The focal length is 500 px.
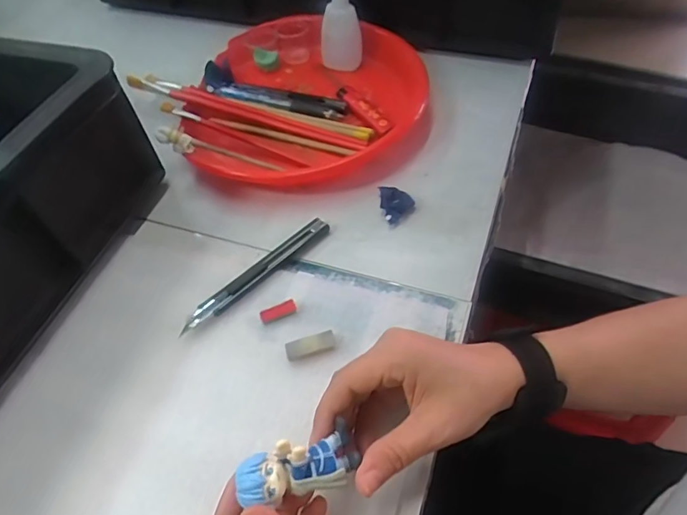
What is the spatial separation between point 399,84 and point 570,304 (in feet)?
1.040

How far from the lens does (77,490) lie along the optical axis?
31.3cm

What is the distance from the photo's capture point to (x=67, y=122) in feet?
1.189

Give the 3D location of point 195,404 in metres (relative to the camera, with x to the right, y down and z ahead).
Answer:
(-0.098, 0.098, 0.338)

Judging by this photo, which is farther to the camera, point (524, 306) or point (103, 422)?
point (524, 306)

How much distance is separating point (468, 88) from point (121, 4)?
1.563ft

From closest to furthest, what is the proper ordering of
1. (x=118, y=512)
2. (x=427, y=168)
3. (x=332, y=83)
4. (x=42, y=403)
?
(x=118, y=512) < (x=42, y=403) < (x=427, y=168) < (x=332, y=83)

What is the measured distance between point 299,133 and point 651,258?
0.542 metres

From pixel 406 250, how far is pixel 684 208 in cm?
55.5

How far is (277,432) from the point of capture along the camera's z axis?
324 mm

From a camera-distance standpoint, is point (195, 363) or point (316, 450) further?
point (195, 363)

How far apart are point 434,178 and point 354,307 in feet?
0.501

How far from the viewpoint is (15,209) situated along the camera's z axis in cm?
33.6

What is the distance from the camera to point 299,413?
0.329 meters

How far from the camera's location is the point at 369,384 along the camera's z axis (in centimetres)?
27.8

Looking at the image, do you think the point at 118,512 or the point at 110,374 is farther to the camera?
the point at 110,374

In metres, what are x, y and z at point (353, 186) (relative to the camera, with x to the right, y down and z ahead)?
(0.009, -0.064, 0.445)

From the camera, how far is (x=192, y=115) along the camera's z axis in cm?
49.4

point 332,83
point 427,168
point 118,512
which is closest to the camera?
point 118,512

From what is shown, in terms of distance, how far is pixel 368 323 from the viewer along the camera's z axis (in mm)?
366

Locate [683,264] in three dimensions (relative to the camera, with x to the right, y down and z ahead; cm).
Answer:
(48.6, 1.0, 68.8)

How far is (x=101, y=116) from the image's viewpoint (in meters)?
0.395

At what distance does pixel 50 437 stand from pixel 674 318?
0.419 meters
